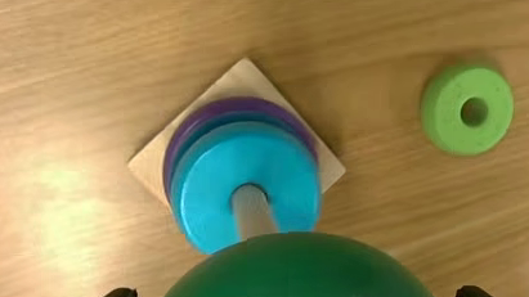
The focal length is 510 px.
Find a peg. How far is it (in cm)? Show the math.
Pixel: (254, 211)
Endpoints: (234, 214), (269, 206)
Apparent span = sqrt((269 - 234)^2 + (214 - 206)^2) = 36 px
True span ≈ 1.3 cm
Depth = focal length * true span / apparent span = 510 * 1.3 / 36 = 18.4 cm
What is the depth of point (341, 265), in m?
0.080
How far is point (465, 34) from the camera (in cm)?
29.3
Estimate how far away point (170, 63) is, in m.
0.268
